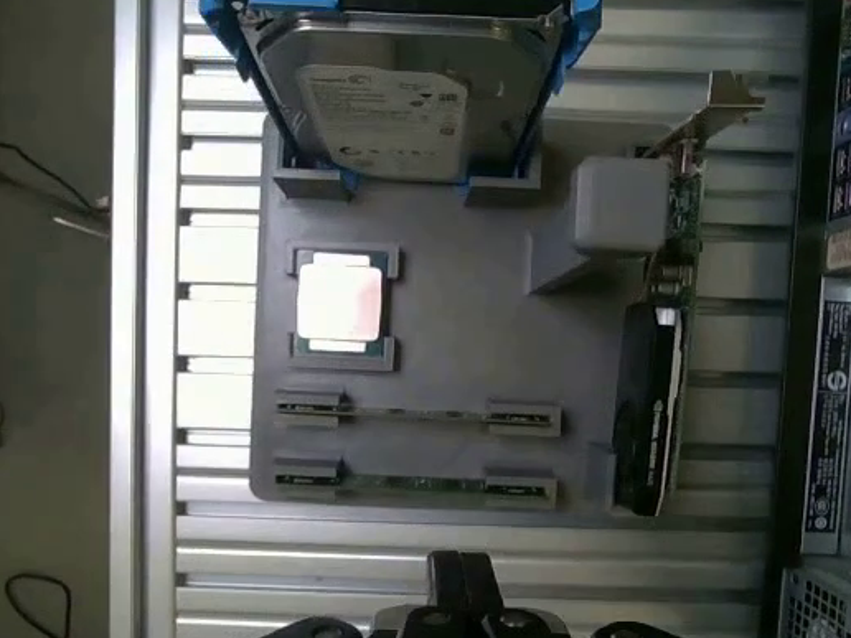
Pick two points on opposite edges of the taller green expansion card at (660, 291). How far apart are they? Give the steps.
Physical size ≈ 15.5 cm
Edge pixels: (638, 513), (676, 147)
Apparent size = √((676 − 638)² + (513 − 147)²) = 368 px
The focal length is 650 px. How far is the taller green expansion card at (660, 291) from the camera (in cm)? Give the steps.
Distance = focal length × physical size ÷ apparent size = 650 × 15.5 ÷ 368 = 27.4 cm
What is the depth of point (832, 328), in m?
0.325
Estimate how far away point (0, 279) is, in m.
1.204
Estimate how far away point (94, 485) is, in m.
1.222
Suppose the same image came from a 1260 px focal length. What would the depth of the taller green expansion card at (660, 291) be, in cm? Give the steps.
Distance = focal length × physical size ÷ apparent size = 1260 × 15.5 ÷ 368 = 53.1 cm
